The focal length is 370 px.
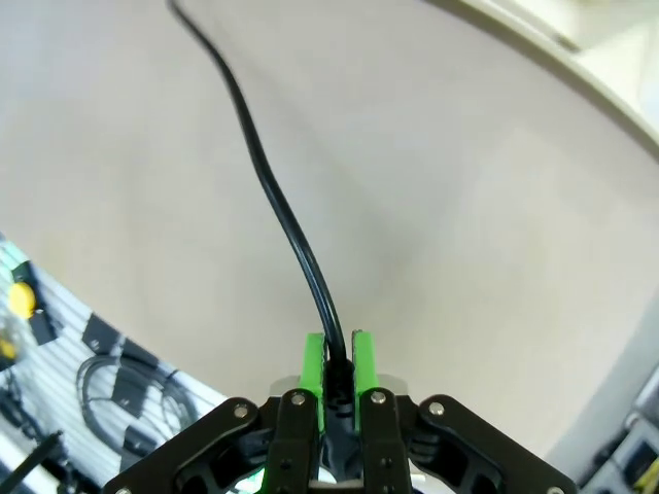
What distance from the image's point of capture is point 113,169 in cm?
31.2

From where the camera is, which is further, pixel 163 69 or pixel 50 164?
pixel 50 164

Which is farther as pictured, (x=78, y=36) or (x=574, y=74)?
(x=78, y=36)

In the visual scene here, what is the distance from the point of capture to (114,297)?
13.18 inches

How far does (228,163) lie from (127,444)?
550mm

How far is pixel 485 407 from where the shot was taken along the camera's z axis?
0.319 meters

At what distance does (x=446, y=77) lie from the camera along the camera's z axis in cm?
27.1

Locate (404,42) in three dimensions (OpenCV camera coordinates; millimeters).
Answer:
(61, -174, 268)

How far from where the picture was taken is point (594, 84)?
0.734 ft

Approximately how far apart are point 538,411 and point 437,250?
205 mm

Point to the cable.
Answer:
[270,190]

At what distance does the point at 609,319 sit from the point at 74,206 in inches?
21.82

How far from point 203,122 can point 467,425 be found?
0.984ft

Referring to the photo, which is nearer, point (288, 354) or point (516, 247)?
point (516, 247)

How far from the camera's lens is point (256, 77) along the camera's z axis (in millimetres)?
285

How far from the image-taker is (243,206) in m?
0.306

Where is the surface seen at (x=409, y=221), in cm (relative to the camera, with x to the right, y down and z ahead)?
(6.4, -2.6, 29.6)

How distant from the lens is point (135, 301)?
333 millimetres
